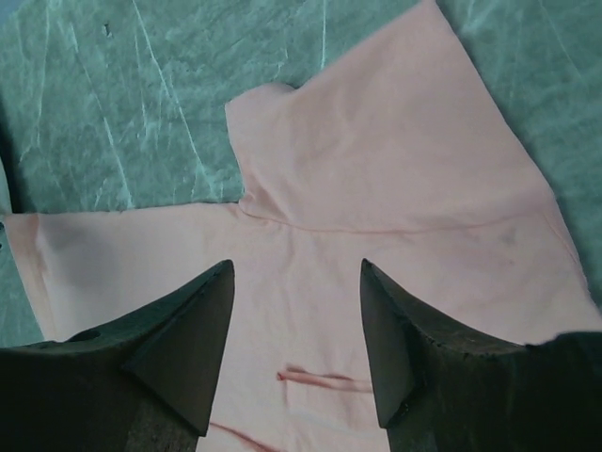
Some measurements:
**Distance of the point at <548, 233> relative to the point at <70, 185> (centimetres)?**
That's roughly 49 cm.

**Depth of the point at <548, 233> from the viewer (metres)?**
I'd estimate 0.21 m.

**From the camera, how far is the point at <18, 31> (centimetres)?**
Its depth is about 44 cm.

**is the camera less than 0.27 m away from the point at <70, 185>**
Nope.

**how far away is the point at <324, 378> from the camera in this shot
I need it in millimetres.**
Depth: 306 mm.

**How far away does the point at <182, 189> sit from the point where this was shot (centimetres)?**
The depth is 35 cm.

